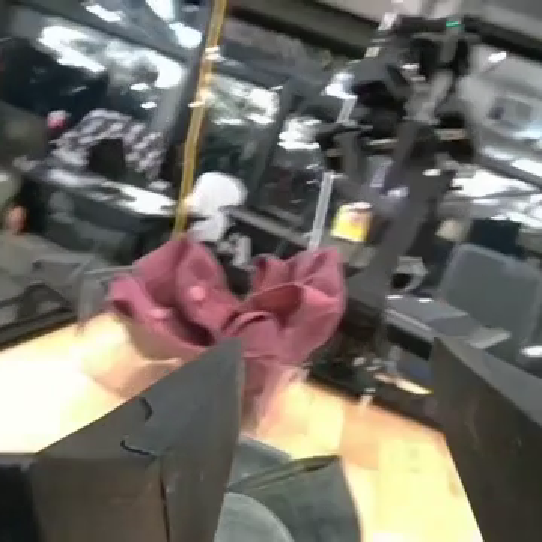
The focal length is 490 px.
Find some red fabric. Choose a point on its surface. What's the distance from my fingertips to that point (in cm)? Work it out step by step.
Where the fingertips would meet: pixel (339, 361), depth: about 11.0 cm
Red fabric: pixel (179, 306), depth: about 53.0 cm
Ahead = object depth - fingertip depth = 53.0 - 11.0 = 42.0 cm
Right of the fingertips: about -13.4 cm
Down from the fingertips: about 1.4 cm
Total distance = sqrt(ahead^2 + right^2 + down^2) = sqrt(42.0^2 + (-13.4)^2 + 1.4^2) = 44.1 cm
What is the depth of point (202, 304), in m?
0.521
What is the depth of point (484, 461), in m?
0.083
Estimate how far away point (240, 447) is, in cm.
39.6
